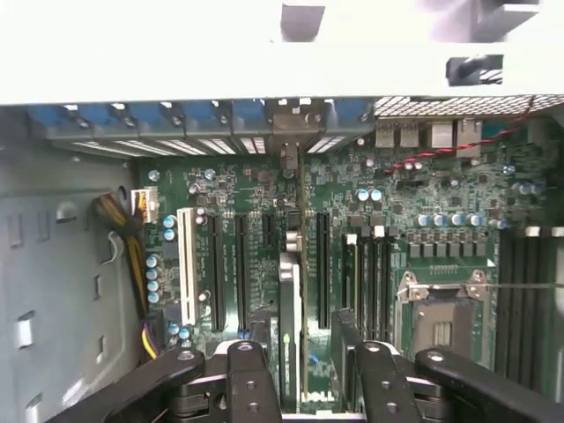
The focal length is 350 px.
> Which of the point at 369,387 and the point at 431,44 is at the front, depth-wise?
the point at 369,387
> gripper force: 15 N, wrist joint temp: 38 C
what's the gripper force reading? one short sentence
The gripper force reads 15 N.
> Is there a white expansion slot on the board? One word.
Yes
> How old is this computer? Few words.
Can't tell from a photo
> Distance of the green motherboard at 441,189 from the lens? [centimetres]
approximately 26.5 centimetres
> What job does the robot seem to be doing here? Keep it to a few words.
Inserting or removing an expansion card
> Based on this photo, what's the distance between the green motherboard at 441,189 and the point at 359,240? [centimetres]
approximately 7.7 centimetres
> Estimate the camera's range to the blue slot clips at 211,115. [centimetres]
approximately 14.3 centimetres
